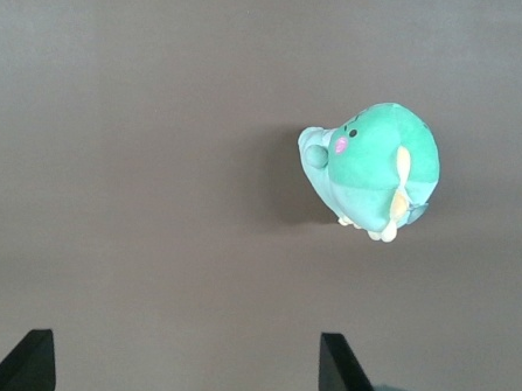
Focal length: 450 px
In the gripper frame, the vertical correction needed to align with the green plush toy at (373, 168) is 4.0 cm up.
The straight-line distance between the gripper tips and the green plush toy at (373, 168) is 29.9 cm.
